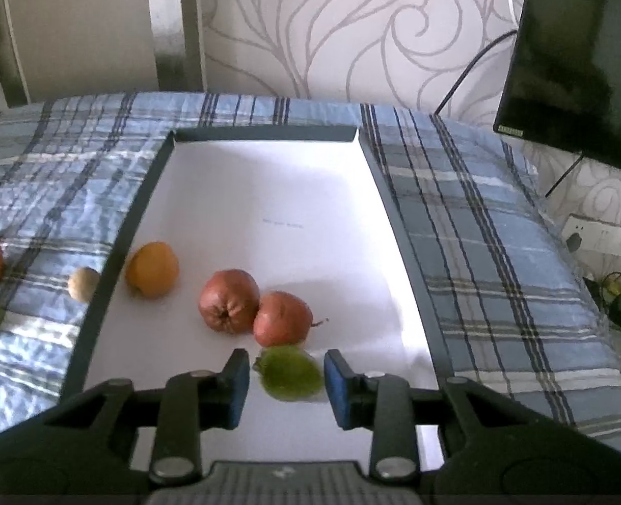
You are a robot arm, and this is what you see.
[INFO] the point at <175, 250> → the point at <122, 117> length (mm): 255
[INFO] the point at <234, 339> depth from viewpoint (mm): 207
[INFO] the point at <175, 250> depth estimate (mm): 256
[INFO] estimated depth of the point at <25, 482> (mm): 39
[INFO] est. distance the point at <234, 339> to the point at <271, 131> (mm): 200
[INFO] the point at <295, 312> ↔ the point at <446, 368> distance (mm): 80
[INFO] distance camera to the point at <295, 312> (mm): 190
